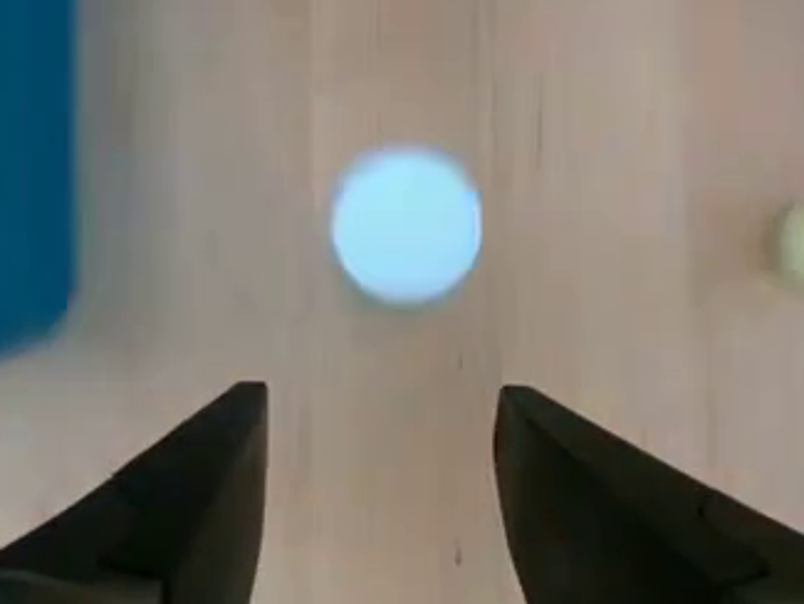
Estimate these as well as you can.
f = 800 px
What's the white cap at x=406, y=209's width, in m?
0.026
